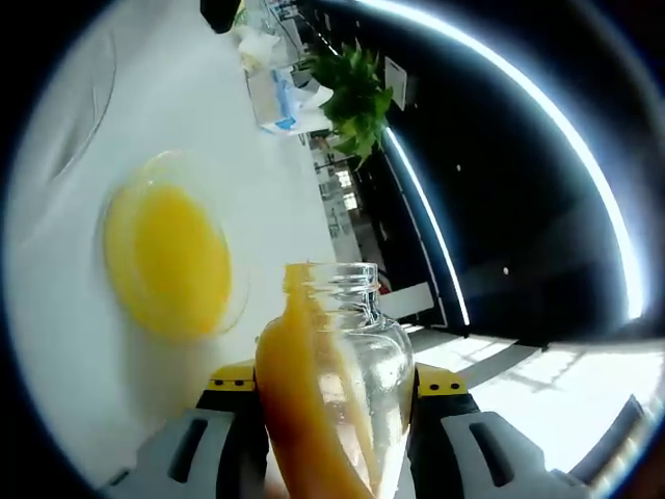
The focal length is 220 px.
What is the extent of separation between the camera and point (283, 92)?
26.5 centimetres

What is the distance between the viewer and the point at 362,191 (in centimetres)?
476.8

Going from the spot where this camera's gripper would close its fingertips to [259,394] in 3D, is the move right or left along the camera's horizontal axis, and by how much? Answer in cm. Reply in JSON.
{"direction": "left", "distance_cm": 4.4}

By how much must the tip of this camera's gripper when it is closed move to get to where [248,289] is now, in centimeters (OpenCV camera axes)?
(-8.7, -2.9, 3.7)

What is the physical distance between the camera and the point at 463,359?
262.8 cm

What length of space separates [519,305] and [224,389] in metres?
3.540

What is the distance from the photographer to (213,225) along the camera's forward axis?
0.135 meters

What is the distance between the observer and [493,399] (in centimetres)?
130.7

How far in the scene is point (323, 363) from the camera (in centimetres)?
6.9

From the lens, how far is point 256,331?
15.6 centimetres

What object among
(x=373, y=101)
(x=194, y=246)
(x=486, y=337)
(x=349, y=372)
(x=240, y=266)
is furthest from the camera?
(x=486, y=337)

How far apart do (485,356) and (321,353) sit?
332.6 centimetres

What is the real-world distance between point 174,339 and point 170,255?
0.041 metres

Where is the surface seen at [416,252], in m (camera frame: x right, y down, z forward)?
(1.637, -0.115, 4.771)

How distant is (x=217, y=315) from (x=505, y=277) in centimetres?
348.1

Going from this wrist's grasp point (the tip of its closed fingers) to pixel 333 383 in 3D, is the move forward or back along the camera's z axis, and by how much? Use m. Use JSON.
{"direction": "back", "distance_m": 0.061}

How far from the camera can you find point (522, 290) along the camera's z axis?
229.5 cm

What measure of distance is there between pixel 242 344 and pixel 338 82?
55.3 centimetres

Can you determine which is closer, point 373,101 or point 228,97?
point 228,97

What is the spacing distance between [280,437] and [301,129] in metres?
0.665

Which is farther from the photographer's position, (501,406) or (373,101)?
(501,406)

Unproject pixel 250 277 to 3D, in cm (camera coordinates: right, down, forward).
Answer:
(-7.8, 1.7, 17.6)

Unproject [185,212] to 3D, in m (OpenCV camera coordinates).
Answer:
(-0.092, -0.026, 0.103)

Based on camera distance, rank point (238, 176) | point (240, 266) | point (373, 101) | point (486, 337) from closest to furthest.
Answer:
1. point (240, 266)
2. point (238, 176)
3. point (373, 101)
4. point (486, 337)

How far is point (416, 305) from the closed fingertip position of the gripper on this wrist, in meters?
4.952

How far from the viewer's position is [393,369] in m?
0.076

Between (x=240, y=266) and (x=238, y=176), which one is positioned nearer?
(x=240, y=266)
